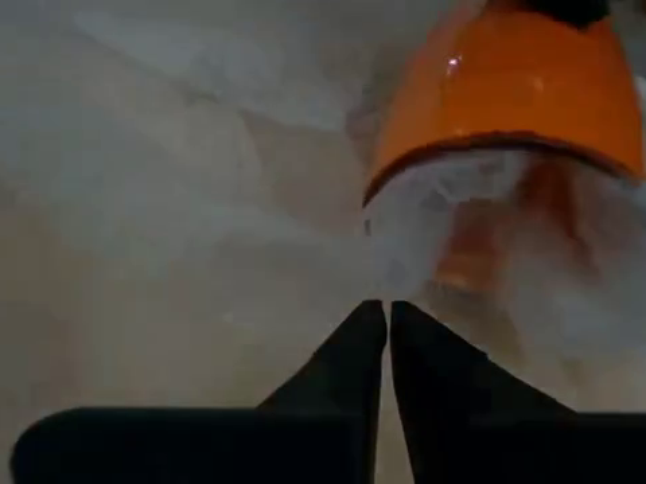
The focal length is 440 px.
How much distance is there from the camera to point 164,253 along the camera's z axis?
164 mm

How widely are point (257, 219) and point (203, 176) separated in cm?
2.8

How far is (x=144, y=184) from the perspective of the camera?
0.569 ft

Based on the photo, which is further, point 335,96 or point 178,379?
point 335,96

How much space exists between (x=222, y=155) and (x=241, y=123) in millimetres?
18

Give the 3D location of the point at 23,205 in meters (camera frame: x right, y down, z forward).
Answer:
(-0.109, -0.014, 0.163)

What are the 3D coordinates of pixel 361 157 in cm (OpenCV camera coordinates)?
(1.7, -3.7, 19.4)

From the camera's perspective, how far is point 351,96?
0.206m

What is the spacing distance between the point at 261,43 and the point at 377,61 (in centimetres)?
5.7

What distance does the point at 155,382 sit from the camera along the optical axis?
5.78 inches

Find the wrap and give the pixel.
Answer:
(543,230)

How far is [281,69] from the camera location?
20.5cm

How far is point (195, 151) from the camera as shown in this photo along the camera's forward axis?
0.182 metres

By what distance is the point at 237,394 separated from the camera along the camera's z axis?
149mm

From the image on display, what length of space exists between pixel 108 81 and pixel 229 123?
0.177 feet

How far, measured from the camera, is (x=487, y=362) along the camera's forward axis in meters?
0.069
